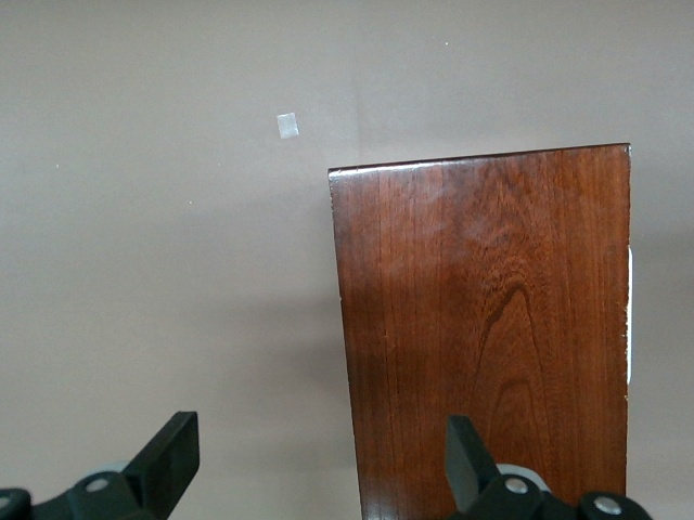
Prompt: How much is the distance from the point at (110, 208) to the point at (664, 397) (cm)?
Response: About 83 cm.

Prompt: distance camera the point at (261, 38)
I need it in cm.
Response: About 53 cm.

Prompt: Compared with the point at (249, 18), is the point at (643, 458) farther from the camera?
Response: Yes.

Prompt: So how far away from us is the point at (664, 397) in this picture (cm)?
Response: About 61 cm.

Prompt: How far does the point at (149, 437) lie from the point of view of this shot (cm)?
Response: About 62 cm.

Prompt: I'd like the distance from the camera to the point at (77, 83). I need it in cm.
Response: About 54 cm.

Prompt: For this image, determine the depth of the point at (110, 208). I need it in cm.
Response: About 57 cm.

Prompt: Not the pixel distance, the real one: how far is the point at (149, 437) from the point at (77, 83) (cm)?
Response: About 50 cm.

